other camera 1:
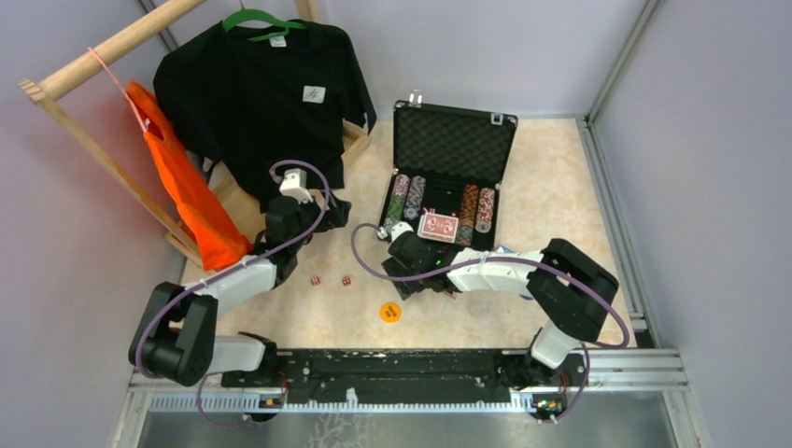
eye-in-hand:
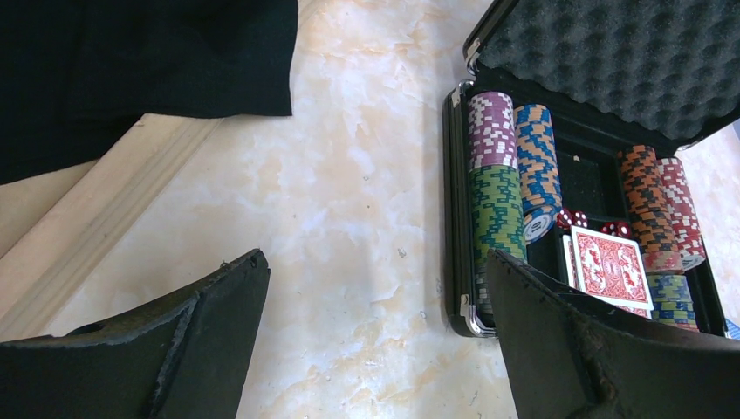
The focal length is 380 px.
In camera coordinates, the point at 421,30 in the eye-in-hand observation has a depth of 14.4 inches.
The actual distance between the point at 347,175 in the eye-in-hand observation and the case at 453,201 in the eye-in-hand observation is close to 3.3 inches.
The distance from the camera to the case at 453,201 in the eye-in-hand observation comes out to 11.5 inches.
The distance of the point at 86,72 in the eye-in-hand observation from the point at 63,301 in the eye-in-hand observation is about 4.7 inches.
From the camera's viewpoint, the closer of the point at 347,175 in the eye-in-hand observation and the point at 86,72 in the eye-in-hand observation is the point at 86,72 in the eye-in-hand observation.
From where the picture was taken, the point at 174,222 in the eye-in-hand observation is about 8.8 inches away.
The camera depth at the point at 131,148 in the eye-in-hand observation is 7.0 inches.
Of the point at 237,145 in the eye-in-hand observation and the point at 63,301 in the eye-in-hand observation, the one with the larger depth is the point at 237,145 in the eye-in-hand observation.
